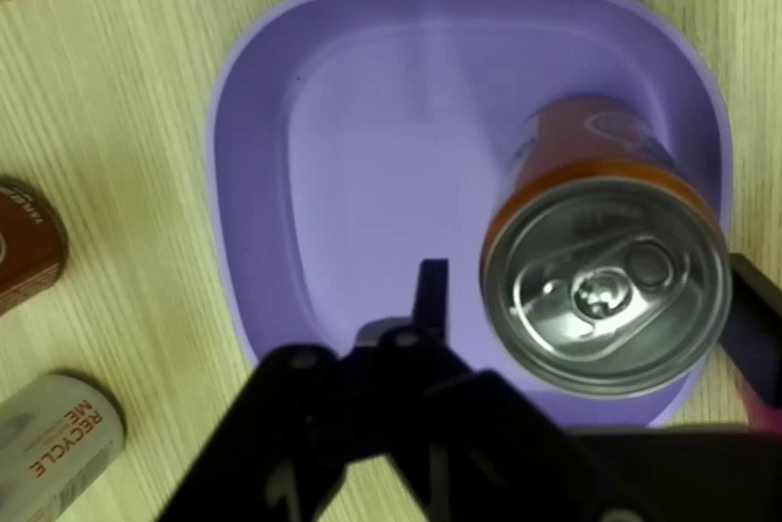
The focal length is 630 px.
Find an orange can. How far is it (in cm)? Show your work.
Location: (603, 256)
Opposite edges: (495, 211), (730, 294)
Size in the image = √((730 - 495)² + (294 - 211)²) = 249 px
Real size ≈ 5.4 cm
Depth = focal length · real size / size in the image = 630 · 5.4 / 249 = 13.7 cm
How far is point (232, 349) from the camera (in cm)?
29.5
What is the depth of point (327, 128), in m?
0.25
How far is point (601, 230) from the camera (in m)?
0.14
